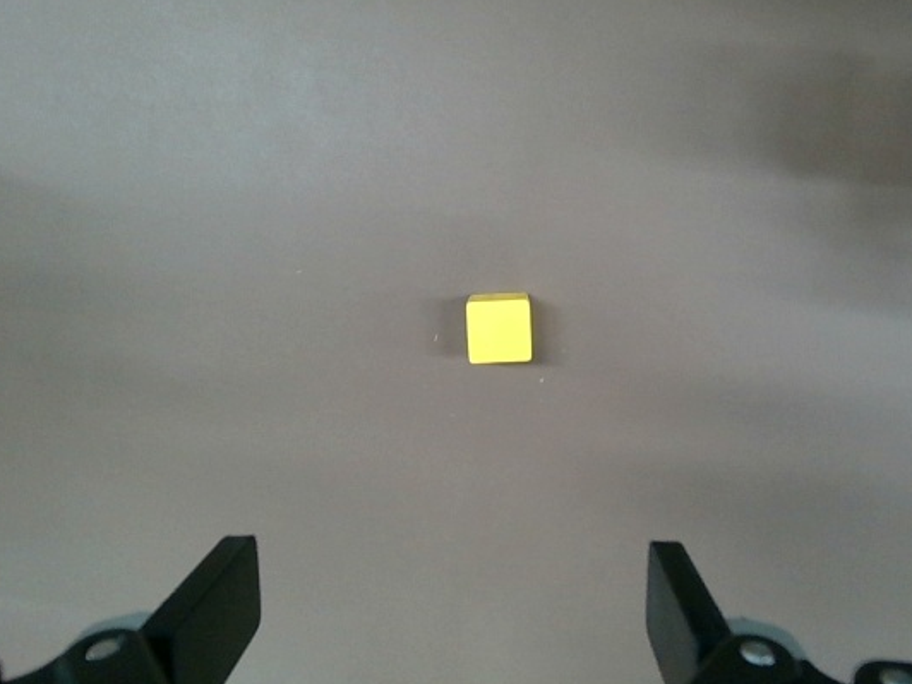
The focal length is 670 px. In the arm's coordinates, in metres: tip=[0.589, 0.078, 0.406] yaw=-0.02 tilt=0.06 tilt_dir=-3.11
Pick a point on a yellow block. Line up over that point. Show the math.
Yellow block: pixel (496, 318)
Going straight down, the gripper lands at: (512, 337)
Gap right in the image: about -0.013 m
Gap up in the image: about 0.016 m
Image right, in the arm's axes = (cos(yaw), sin(yaw)) = (cos(-0.02), sin(-0.02)) = (1.000, -0.020)
Image up, in the arm's axes = (-sin(yaw), cos(yaw)) = (0.020, 1.000)
Move = gap right * image right + gap up * image up = -0.013 * (1.000, -0.020) + 0.016 * (0.020, 1.000) = (-0.013, 0.016) m
Target = tip + move = (0.589, 0.078) + (-0.013, 0.016) = (0.576, 0.094) m
Distance to move = sqrt((-0.013)^2 + 0.016^2) = 0.021 m
Lined up to begin with (within 0.02 m)? 0.021 >= 0.02, so no
